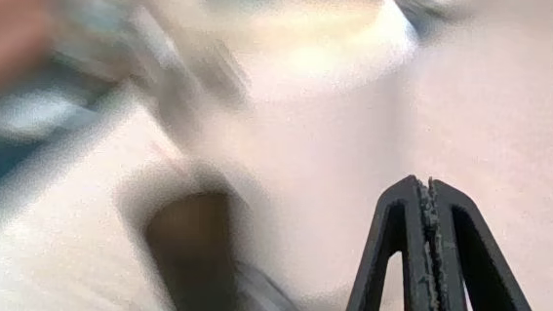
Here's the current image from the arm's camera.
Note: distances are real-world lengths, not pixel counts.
direct distance point (111,143)–point (219,102): 452 millimeters
camera range to point (164,233): 421 millimeters
camera depth of point (4,162): 1474 millimeters
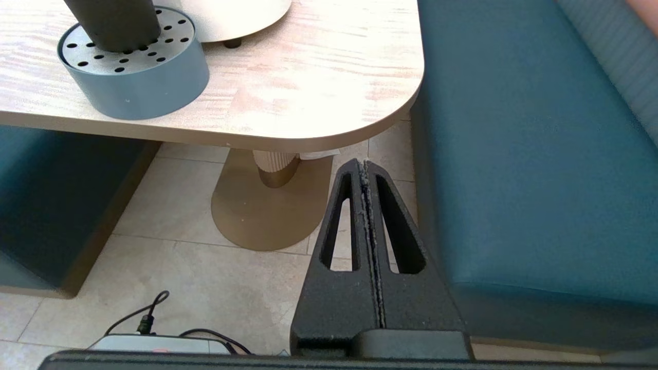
direct distance point (634,227)–point (309,122): 677 millimeters
camera range to point (348,134): 303 millimeters
camera depth of point (309,122): 305 millimeters
